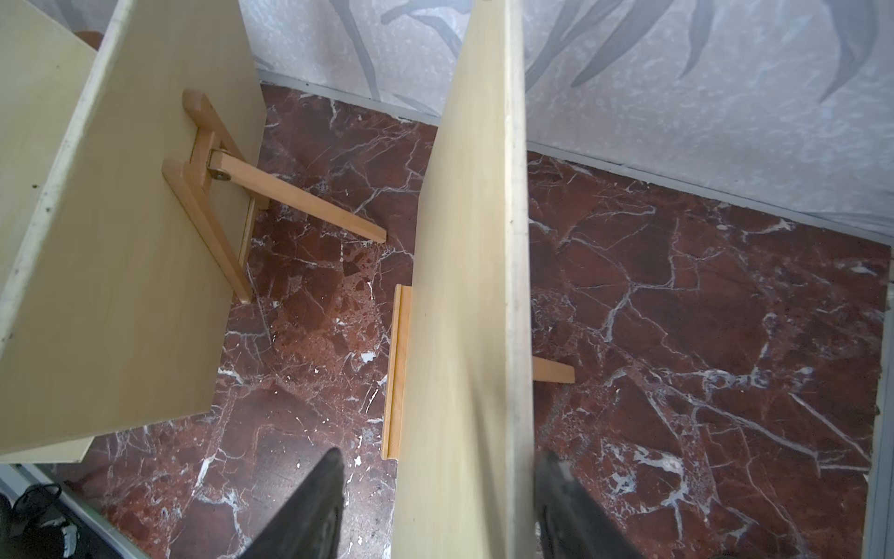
Should the jaws be shifted right to match up with the pale plywood board at x=116, y=296? Answer: no
How much further along its pointing direction must the tool tip go to reach the level of the wooden easel leg at x=551, y=371? (in m) Answer: 0.241 m
if the hand moves 0.06 m straight ahead, does it still fall short of the pale plywood board at x=116, y=296 Answer: yes
Looking down from my wrist, is the wooden easel leg at x=551, y=371 off to my left? Answer: no
